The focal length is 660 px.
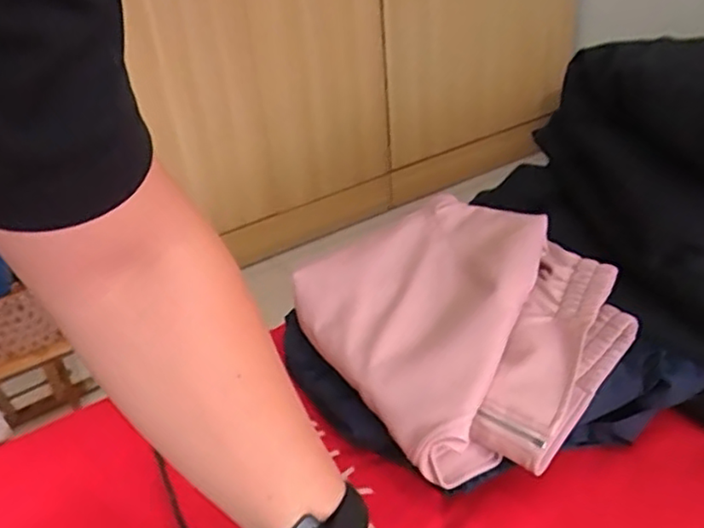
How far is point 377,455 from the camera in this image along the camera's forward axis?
66.2 cm

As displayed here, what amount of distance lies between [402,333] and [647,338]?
0.297m

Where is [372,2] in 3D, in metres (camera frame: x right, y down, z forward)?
(0.048, -0.625, 1.566)

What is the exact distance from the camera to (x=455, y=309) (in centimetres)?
64.0

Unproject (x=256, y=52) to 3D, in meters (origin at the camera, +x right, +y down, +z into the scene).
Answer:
(-0.217, -0.479, 1.483)

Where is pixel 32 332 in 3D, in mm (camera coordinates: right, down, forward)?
(-587, 126, 1207)

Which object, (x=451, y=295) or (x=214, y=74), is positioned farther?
(x=214, y=74)

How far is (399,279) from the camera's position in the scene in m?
0.690

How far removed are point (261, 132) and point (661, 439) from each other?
1.115m

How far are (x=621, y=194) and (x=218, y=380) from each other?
564 mm

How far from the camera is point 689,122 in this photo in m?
0.668

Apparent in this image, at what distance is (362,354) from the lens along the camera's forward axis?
64.8 centimetres

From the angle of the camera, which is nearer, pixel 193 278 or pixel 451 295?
pixel 193 278

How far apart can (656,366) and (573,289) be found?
11.3 cm

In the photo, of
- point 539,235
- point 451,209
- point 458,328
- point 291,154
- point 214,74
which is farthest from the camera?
point 291,154

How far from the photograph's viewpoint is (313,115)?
1.635 metres

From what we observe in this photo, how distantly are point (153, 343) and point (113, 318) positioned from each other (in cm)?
2.4

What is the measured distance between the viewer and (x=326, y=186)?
1700 millimetres

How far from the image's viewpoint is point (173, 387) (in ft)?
1.154

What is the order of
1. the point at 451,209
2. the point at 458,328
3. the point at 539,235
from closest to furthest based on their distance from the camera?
the point at 458,328, the point at 539,235, the point at 451,209

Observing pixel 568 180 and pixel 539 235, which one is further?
pixel 568 180

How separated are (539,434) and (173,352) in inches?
14.59

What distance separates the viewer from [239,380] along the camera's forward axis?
35.4 cm
